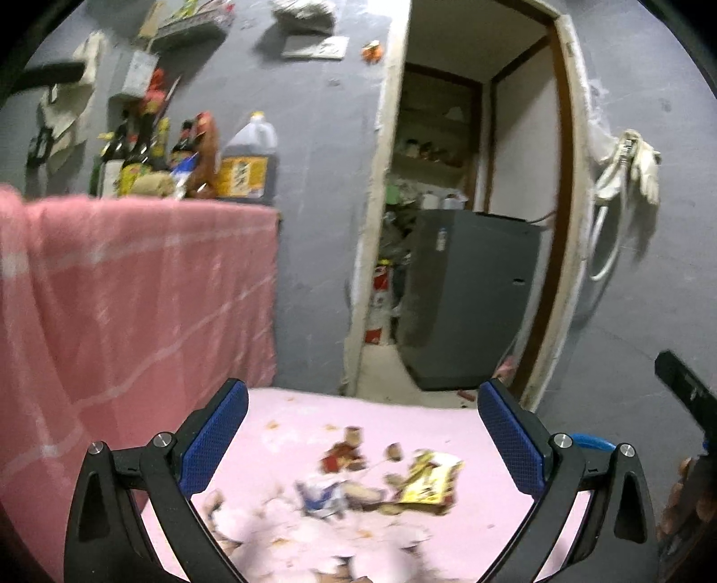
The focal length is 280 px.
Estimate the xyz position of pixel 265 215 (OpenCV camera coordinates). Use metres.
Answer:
(-0.182, -0.167, 0.492)

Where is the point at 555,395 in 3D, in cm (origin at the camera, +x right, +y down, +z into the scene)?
(78.7, 37.4, 85.4)

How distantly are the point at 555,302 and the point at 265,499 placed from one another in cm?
101.1

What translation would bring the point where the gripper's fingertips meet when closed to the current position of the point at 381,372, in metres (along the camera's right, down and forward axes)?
(0.110, 0.332, 1.277)

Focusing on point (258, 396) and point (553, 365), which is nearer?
point (258, 396)

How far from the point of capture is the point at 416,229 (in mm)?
1458

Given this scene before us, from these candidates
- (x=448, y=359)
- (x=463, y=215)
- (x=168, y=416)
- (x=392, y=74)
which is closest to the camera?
(x=168, y=416)

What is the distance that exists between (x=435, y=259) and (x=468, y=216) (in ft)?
0.834

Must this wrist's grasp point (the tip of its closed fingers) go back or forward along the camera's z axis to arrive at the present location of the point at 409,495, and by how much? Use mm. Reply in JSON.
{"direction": "forward", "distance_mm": 72}

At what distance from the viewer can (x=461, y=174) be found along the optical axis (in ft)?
5.987

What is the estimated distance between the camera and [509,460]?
0.071m

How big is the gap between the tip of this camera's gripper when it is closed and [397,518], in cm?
17.1

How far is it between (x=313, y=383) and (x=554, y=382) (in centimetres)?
89.6

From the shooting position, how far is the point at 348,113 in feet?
1.904

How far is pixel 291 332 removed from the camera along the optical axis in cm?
73.4

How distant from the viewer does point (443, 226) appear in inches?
44.00

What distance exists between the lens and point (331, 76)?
54.0cm

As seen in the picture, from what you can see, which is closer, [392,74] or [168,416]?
[168,416]

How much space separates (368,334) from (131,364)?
5.095 feet

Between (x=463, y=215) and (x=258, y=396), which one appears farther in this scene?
(x=463, y=215)

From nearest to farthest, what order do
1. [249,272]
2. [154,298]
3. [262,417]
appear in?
[154,298], [262,417], [249,272]

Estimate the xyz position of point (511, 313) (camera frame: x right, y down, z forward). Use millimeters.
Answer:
(715, 54, 1165)

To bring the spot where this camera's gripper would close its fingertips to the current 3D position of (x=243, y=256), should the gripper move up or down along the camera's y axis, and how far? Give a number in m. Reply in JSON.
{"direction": "up", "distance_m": 0.108}

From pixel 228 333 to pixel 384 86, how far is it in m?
0.696

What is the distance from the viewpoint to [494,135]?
1.522 m

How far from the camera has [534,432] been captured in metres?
0.066

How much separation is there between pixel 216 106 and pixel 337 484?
33.91 inches
